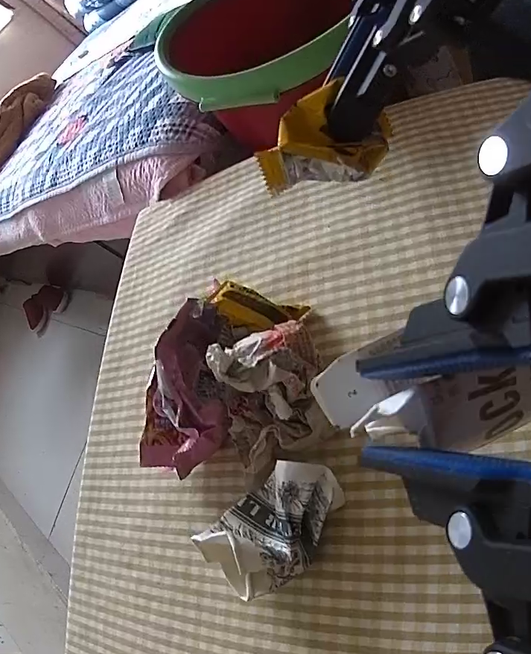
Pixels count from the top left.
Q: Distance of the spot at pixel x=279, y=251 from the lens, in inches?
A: 14 in
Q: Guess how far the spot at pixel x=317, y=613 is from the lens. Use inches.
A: 9 in
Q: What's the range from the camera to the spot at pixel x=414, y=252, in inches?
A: 12 in
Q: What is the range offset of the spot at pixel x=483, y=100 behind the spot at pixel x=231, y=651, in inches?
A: 4 in
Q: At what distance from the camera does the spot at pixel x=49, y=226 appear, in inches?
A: 33 in
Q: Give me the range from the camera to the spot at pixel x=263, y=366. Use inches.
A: 10 in
